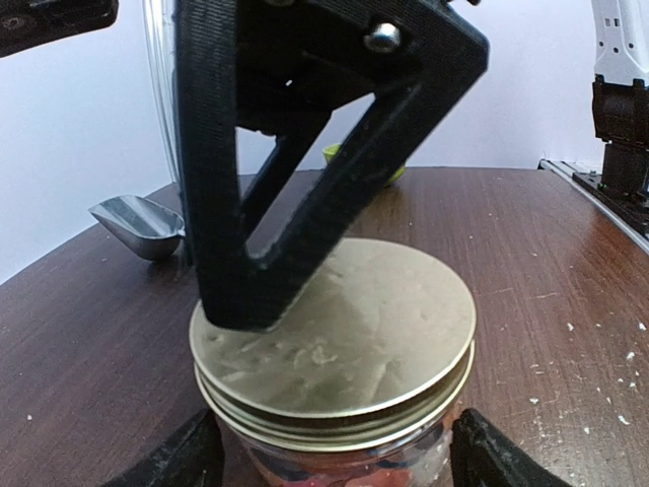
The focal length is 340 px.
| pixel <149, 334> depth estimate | 196 millimeters |
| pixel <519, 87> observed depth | 464 millimeters |
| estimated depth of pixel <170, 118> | 647 millimeters |
